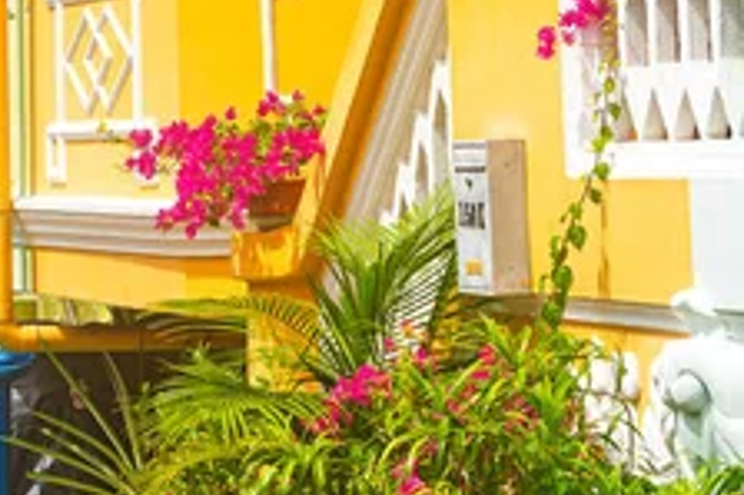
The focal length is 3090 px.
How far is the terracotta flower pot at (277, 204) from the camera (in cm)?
978.9
